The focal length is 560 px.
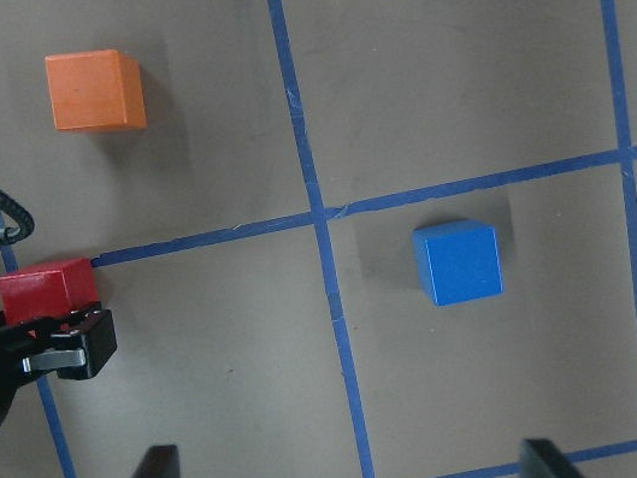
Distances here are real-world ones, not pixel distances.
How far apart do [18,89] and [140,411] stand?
0.267 meters

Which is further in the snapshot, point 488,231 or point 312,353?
point 312,353

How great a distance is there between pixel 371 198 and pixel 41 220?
0.838 ft

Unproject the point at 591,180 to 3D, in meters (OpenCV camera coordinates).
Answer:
(0.207, -0.045, 0.431)

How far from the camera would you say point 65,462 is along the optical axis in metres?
0.456

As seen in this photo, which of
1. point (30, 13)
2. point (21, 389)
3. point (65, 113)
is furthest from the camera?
point (21, 389)

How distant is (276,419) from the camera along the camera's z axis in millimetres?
454

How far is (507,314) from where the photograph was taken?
0.444 meters

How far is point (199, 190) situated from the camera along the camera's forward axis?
42.7cm

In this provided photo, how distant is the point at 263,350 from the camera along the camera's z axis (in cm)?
44.5

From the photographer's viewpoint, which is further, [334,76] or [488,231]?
[334,76]

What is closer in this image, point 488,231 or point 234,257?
point 488,231

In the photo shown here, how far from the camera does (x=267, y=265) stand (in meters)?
0.436

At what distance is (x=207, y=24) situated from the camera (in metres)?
0.410

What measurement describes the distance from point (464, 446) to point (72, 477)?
0.326m

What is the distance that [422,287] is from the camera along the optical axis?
439 millimetres

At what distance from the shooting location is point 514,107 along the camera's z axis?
0.422 m

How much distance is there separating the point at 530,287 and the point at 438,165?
4.74 inches

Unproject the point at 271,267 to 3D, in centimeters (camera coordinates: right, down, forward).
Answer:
(-3.7, 2.3, 43.6)

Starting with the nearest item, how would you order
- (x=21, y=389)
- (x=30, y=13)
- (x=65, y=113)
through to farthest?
(x=65, y=113), (x=30, y=13), (x=21, y=389)

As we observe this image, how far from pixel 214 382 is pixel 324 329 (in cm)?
9.9

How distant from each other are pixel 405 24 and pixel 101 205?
0.264 meters

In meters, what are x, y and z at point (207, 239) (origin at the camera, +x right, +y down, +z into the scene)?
(-0.086, 0.000, 0.432)
